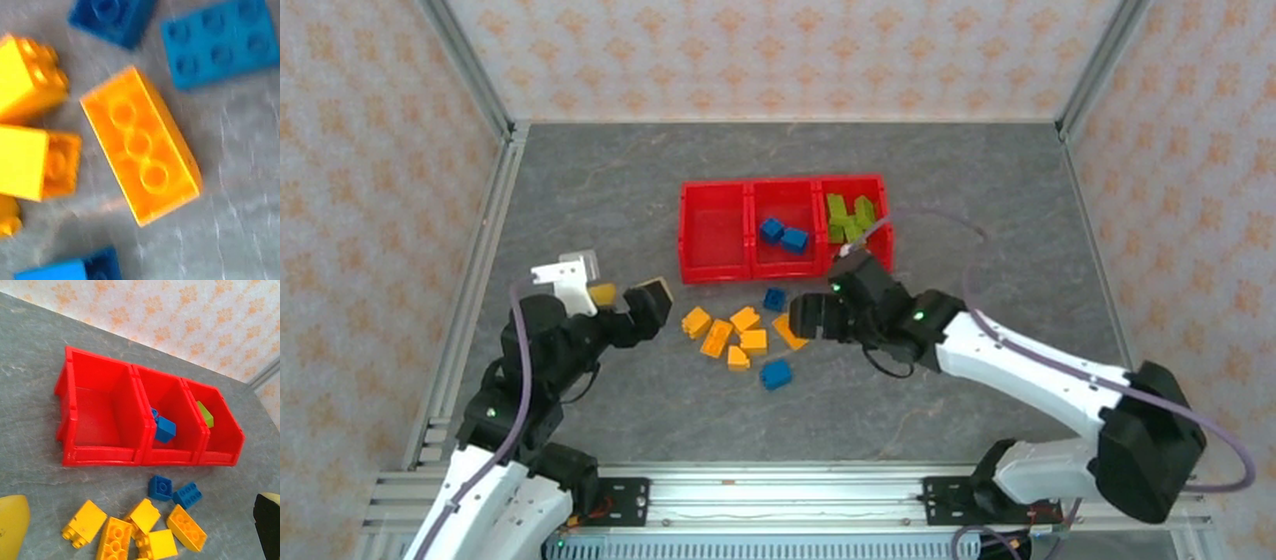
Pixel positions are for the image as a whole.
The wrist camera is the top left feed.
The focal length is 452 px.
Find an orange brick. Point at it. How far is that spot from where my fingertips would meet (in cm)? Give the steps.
Where the fingertips would meet: at (151, 267), depth ~ 9.3 cm
Orange brick: at (140, 145), depth ~ 20.4 cm
Forward = object depth - fingertip depth = 20.4 - 9.3 = 11.1 cm
Right of the fingertips ~ -0.5 cm
Down from the fingertips ~ -1.3 cm
Straight-line distance = sqrt(forward**2 + right**2 + down**2) = sqrt(11.1**2 + (-0.5)**2 + (-1.3)**2) = 11.2 cm
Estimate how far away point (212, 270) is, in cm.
20.5
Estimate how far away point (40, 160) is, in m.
0.21
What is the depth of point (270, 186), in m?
0.20
